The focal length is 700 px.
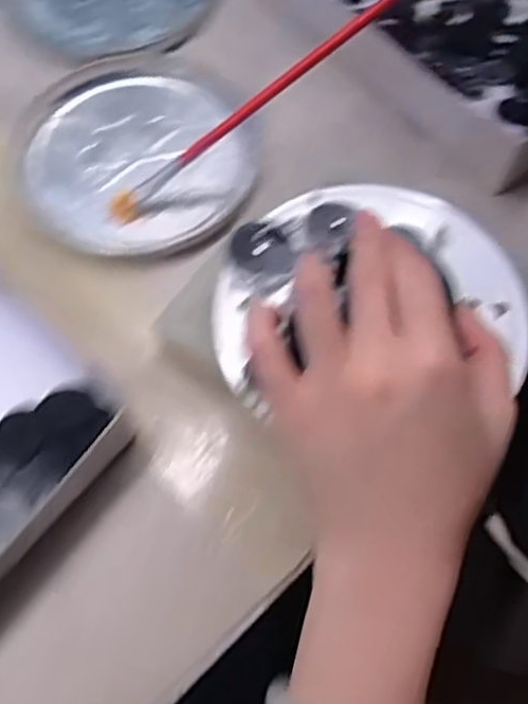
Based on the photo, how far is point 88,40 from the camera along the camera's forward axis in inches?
15.59

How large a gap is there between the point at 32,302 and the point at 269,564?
16.1 cm

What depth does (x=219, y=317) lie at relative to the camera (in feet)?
0.934

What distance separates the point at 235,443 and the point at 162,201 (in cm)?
13.7

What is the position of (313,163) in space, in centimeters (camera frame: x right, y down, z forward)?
(2.6, -9.7, 35.6)

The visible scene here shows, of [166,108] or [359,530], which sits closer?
[359,530]

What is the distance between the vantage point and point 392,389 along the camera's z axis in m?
0.231

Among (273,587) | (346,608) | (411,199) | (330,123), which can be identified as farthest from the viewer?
(330,123)

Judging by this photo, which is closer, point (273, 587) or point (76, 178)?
point (273, 587)

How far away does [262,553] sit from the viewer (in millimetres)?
289

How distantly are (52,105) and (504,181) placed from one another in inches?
9.81

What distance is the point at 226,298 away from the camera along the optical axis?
28.9 cm

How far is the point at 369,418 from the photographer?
0.235 meters

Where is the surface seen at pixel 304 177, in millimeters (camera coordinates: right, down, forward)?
(21, -90, 355)

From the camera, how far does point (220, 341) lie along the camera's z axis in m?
0.282

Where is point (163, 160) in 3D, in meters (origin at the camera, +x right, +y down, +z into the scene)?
(-0.054, -0.103, 0.367)

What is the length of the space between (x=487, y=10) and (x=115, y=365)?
0.311 metres

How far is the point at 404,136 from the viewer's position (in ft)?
1.205

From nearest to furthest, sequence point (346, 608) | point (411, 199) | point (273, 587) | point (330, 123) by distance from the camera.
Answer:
point (346, 608)
point (273, 587)
point (411, 199)
point (330, 123)

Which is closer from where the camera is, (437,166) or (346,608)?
(346,608)

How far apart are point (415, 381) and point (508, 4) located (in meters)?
0.305

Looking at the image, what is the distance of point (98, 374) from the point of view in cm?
31.0

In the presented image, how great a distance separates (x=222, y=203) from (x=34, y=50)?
15.7cm
